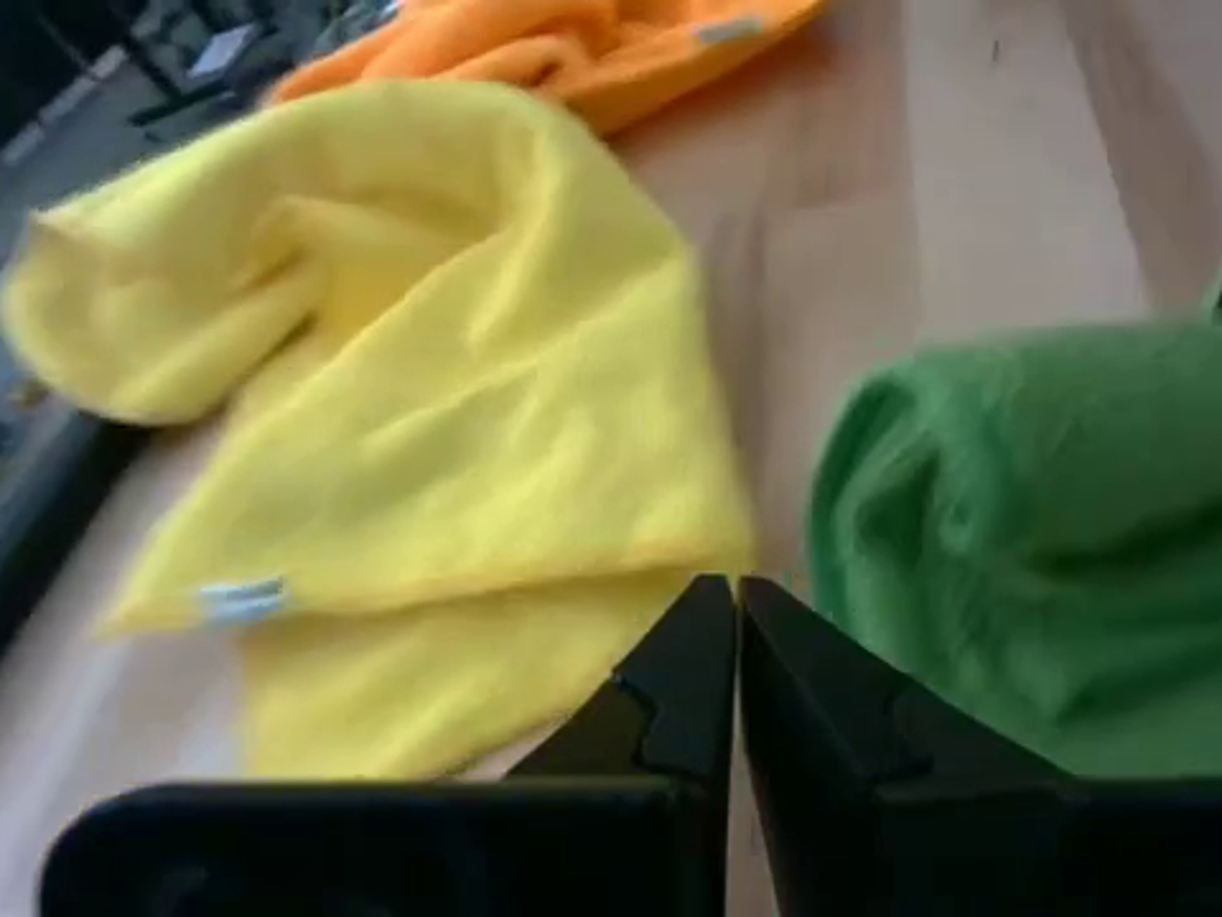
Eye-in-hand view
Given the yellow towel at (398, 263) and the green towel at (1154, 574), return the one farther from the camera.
the yellow towel
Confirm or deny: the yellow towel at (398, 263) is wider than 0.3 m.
no
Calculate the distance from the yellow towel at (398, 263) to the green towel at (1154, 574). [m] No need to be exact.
approximately 0.22 m
